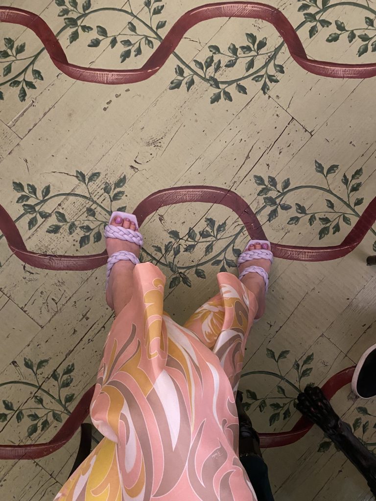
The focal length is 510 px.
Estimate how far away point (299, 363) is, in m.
1.270
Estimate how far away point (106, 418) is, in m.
0.853
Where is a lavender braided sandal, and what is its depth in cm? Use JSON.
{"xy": [122, 236], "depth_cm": 121.1}
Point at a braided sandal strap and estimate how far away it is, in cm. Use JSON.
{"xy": [123, 234], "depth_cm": 121.2}
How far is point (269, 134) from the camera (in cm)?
127.1
